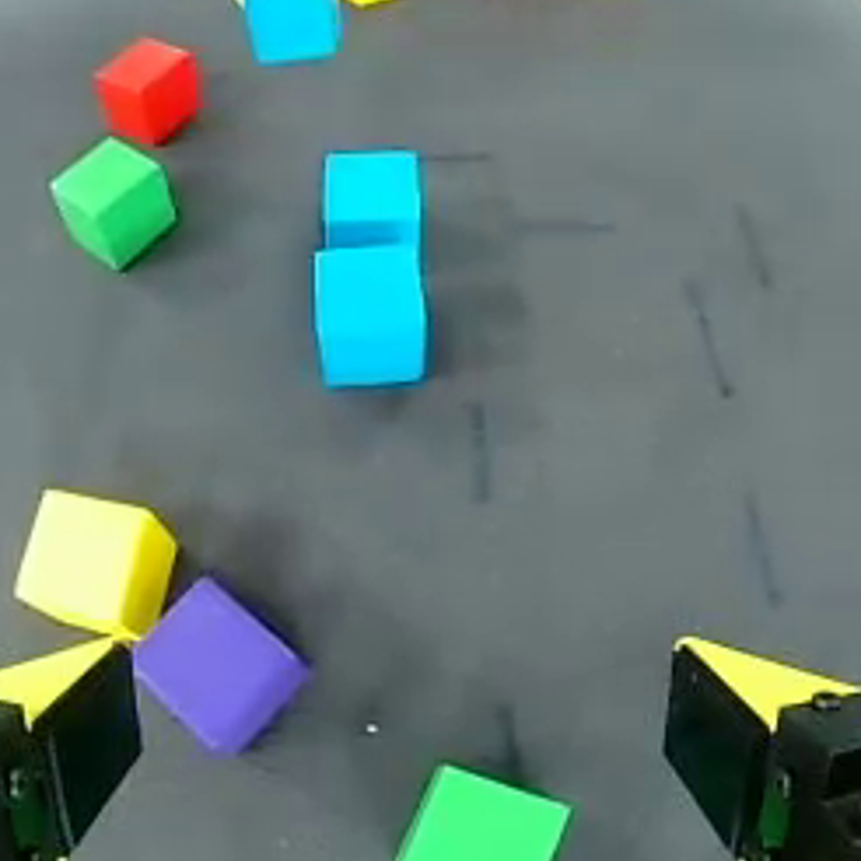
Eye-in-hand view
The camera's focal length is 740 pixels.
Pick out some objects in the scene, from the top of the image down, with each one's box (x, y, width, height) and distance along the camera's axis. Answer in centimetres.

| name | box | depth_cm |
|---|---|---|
| red cube | [94, 38, 109, 109] | 25.7 |
| green cube | [52, 140, 126, 130] | 22.3 |
| yellow cube | [14, 490, 161, 147] | 16.3 |
| purple cube | [133, 578, 175, 174] | 15.4 |

